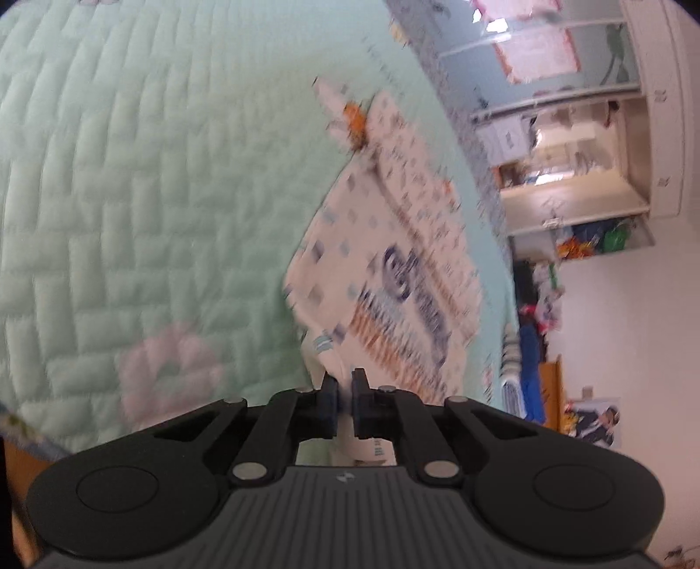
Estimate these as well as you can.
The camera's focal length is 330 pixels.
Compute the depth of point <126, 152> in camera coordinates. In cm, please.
About 11.6 centimeters.
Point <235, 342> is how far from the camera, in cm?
Estimated at 15.8 centimeters.
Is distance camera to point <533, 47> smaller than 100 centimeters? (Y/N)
N
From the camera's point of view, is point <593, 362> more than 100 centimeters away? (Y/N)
Y
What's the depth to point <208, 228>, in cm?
About 15.4 centimeters from the camera.
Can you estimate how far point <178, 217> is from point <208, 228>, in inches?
Straight line: 0.7 inches.
